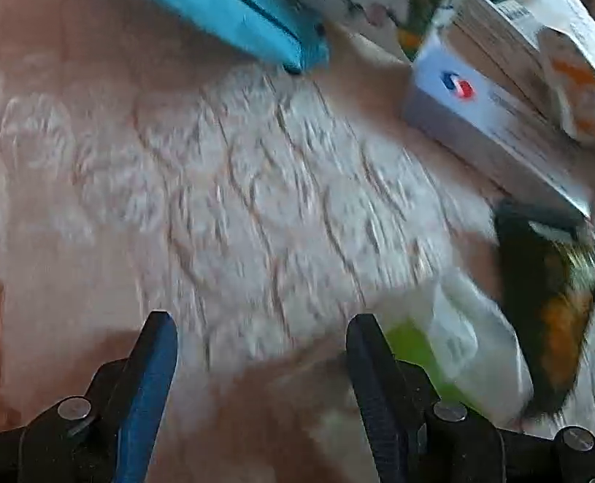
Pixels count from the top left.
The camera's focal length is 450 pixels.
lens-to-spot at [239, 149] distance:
6.3 inches.
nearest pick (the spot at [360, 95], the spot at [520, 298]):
The spot at [520, 298].
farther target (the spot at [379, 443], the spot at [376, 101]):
The spot at [376, 101].
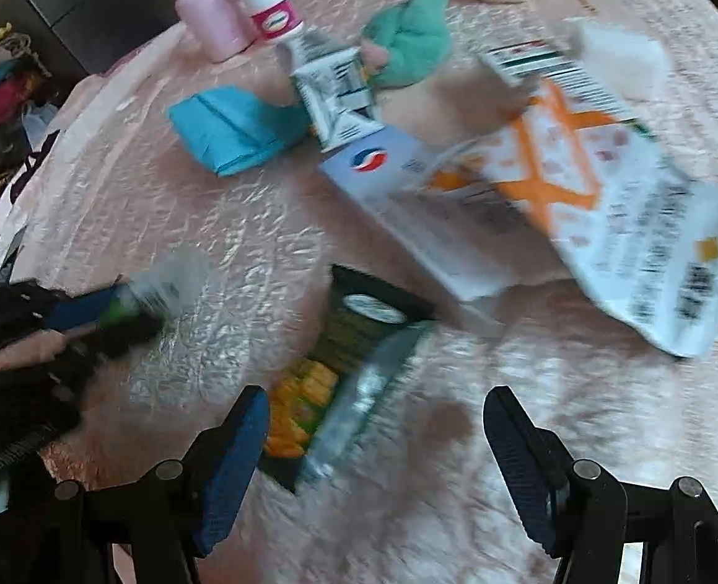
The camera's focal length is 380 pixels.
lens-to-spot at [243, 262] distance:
7.8 inches.
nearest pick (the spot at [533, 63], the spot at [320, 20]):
The spot at [533, 63].
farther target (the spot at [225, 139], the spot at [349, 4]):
The spot at [349, 4].
